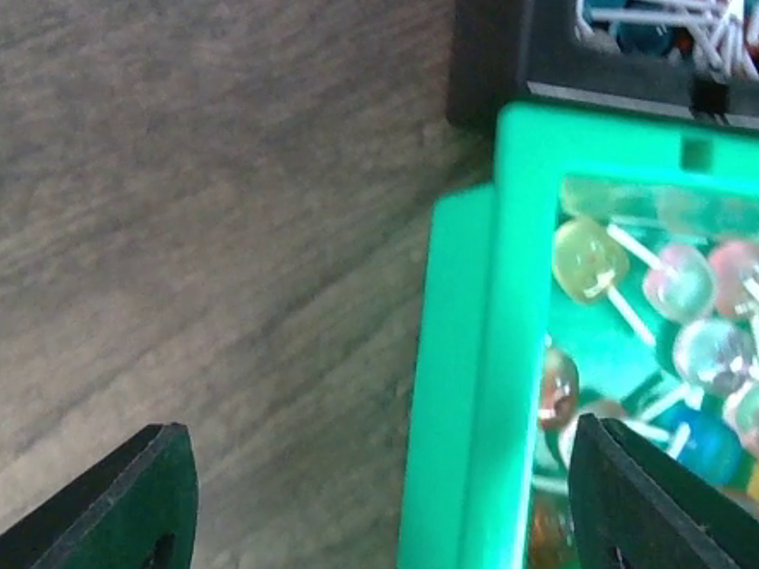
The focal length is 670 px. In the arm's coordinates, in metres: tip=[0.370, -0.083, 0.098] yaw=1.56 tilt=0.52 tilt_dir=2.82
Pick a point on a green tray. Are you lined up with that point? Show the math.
Green tray: pixel (665, 177)
Going straight down, the gripper lands at: (329, 363)
Gap right in the image ~ 0.051 m
Gap up in the image ~ 0.043 m
Image right, in the arm's axes = (cos(yaw), sin(yaw)) = (cos(1.56), sin(1.56)) = (0.011, 1.000)
Image up, in the arm's axes = (-sin(yaw), cos(yaw)) = (-1.000, 0.011)
Move = gap right * image right + gap up * image up = 0.051 * (0.011, 1.000) + 0.043 * (-1.000, 0.011) = (-0.042, 0.051) m
Target = tip + move = (0.370, -0.083) + (-0.042, 0.051) = (0.328, -0.032) m
Distance to move = sqrt((-0.042)**2 + 0.051**2) = 0.066 m
Lined up (within 0.02 m)? 0.066 >= 0.02, so no
